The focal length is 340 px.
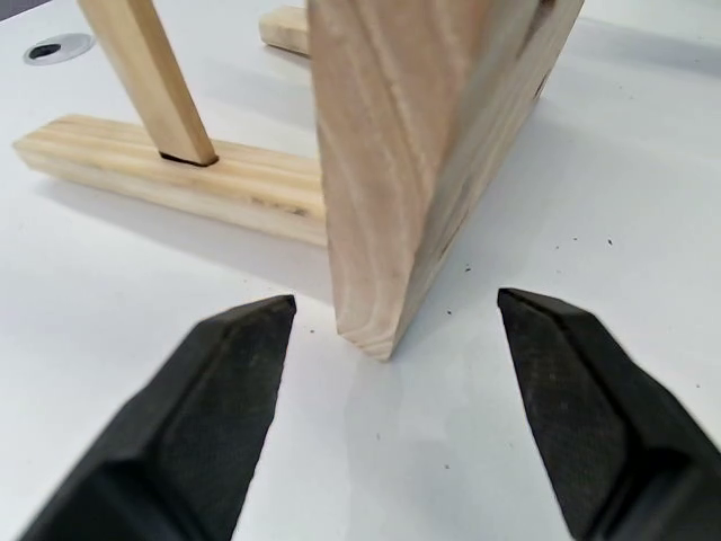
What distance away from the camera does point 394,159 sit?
6.9cm

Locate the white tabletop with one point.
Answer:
[114, 293]

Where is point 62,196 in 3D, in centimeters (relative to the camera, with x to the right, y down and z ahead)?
(-18.0, -5.1, 19.2)

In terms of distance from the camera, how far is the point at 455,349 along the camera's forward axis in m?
0.145

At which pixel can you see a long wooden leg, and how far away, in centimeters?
[170,186], 16.6 centimeters

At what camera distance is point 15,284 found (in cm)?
16.0

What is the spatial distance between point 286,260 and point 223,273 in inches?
1.19

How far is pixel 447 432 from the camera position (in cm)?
12.7

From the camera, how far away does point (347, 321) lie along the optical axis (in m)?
0.132

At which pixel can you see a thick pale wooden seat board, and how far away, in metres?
(428, 135), 0.062 metres

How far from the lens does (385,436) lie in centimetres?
12.6

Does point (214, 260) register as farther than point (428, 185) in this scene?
Yes

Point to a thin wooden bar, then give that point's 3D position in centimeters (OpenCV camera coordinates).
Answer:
(148, 68), at (-9.3, -8.7, 13.5)

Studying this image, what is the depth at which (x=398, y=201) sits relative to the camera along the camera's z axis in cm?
7.7

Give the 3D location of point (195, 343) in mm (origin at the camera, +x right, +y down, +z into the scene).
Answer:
(-35, 11, 65)

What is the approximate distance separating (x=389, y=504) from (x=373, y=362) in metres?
0.050

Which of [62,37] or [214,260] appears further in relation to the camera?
[62,37]

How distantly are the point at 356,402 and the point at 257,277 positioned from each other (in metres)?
0.077

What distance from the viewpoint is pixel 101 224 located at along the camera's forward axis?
18.1 cm

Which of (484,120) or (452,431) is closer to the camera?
(484,120)

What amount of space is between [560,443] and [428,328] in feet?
0.279
